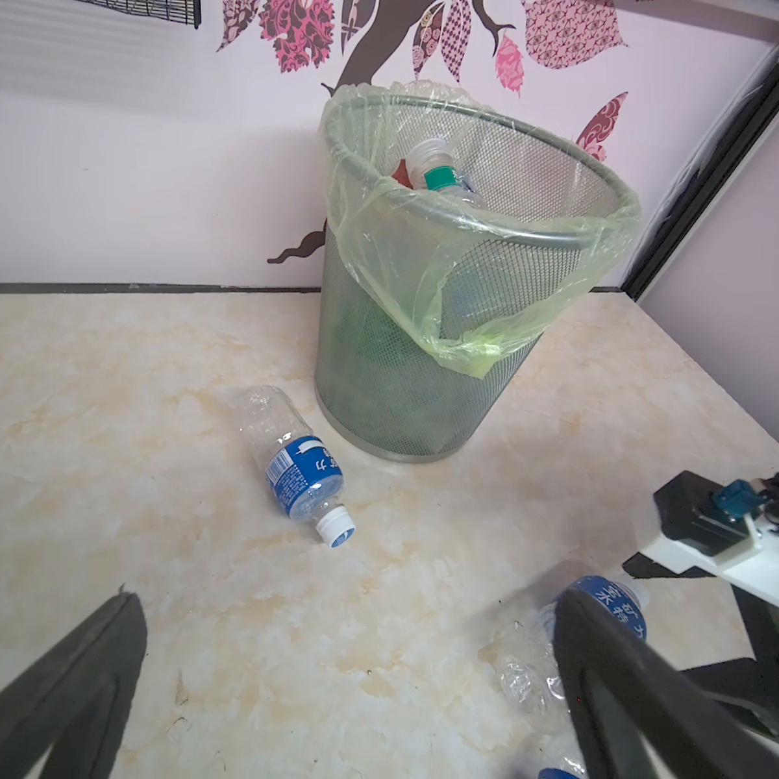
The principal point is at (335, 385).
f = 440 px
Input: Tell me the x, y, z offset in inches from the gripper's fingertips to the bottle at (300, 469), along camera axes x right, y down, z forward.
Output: (-1.5, 1.2, 11.6)
